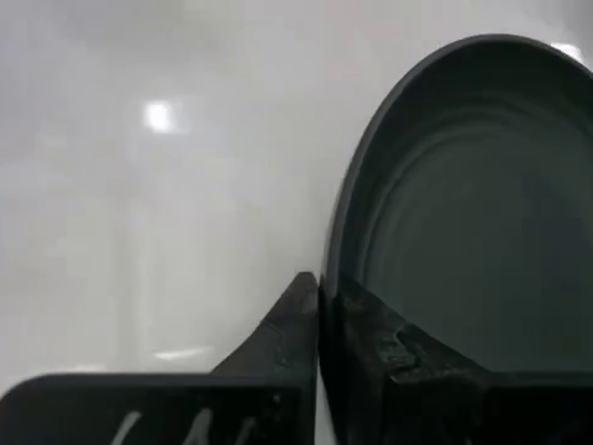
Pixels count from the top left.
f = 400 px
Who's farther from the camera here, point (192, 221) or point (389, 47)? -> point (389, 47)
What's the camera's distance to point (559, 26)? Give it in cm. Leave out the unit. -> 26.1
What depth would a depth sensor at the camera report for point (35, 236)? Give it in cm. Leave out the unit. -> 18.2
